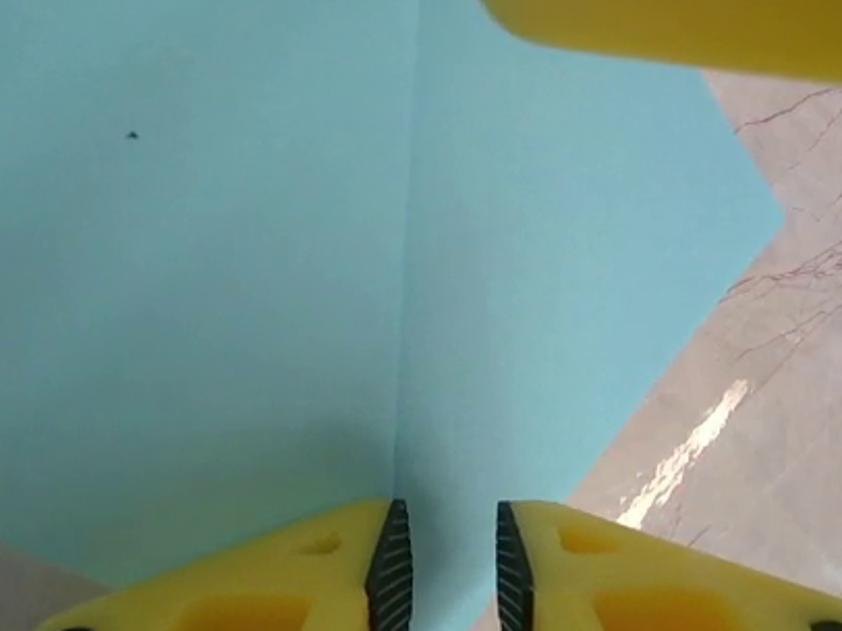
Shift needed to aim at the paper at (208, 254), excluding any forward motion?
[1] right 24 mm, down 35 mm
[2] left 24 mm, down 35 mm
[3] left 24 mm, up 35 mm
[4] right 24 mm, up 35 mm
3

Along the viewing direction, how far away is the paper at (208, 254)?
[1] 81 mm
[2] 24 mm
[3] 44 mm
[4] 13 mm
1

